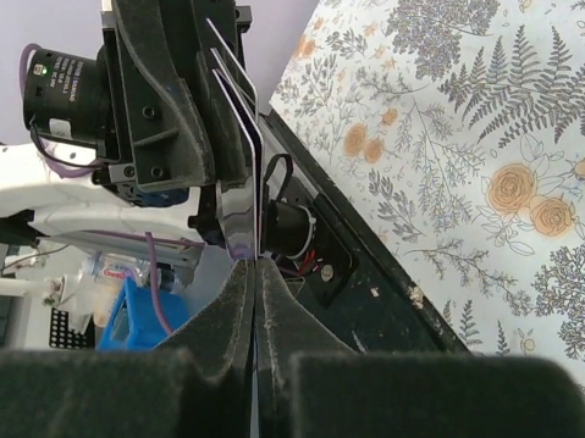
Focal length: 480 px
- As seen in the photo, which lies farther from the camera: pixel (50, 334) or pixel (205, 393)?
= pixel (50, 334)
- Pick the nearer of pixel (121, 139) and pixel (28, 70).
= pixel (121, 139)
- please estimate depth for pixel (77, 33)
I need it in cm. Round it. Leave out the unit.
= 65
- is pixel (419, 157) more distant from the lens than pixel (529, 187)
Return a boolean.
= true
